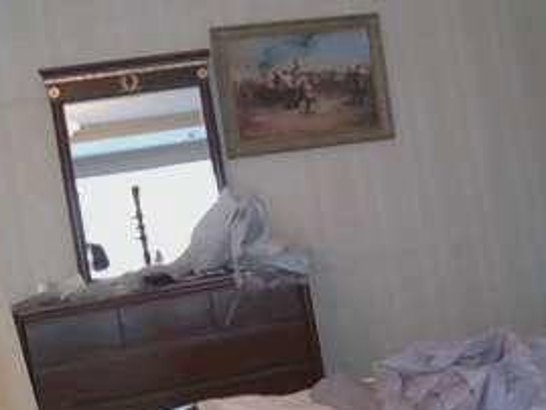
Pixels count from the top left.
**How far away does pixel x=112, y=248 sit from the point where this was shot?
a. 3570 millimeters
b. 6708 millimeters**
a.

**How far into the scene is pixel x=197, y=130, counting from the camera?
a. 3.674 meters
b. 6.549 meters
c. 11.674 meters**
a.

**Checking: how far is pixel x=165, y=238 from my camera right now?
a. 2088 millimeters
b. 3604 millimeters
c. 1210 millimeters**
b.

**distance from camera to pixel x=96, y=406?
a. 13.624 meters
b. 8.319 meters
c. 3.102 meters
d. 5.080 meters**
c.

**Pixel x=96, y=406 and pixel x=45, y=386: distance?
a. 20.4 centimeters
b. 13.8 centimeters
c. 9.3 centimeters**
a.

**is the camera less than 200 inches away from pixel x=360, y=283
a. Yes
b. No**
a.

